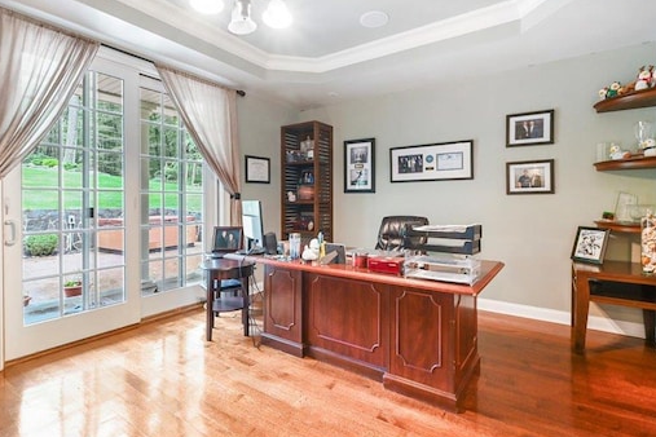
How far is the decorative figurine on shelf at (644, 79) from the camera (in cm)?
266.4
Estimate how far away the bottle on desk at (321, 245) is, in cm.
262.5
